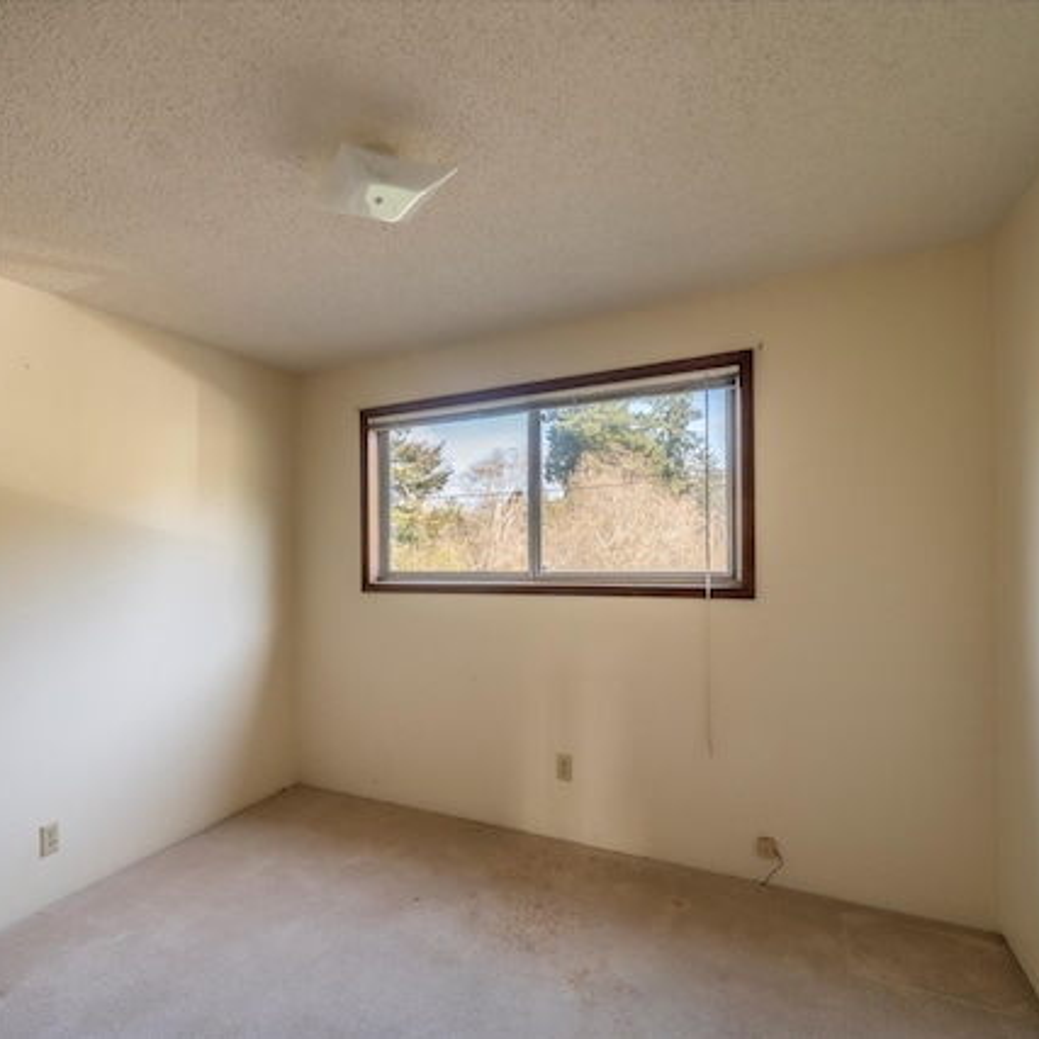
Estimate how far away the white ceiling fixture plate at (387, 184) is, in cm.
153.3
